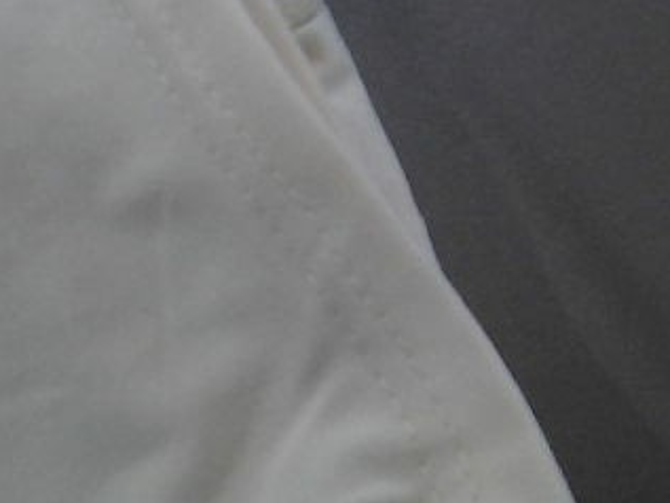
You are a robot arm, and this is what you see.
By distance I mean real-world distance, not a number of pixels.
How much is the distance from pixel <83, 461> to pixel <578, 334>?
Around 90 millimeters, point to point.
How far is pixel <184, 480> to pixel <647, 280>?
It comes to 86 millimeters.
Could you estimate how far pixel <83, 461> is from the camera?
It's 174 millimeters away.
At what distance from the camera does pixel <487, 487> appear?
It's about 163 millimeters away.
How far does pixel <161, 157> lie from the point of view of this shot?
Its depth is about 159 millimeters.
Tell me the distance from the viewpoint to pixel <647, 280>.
Looks like 162 millimeters.
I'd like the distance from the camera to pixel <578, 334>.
160 millimeters or so.
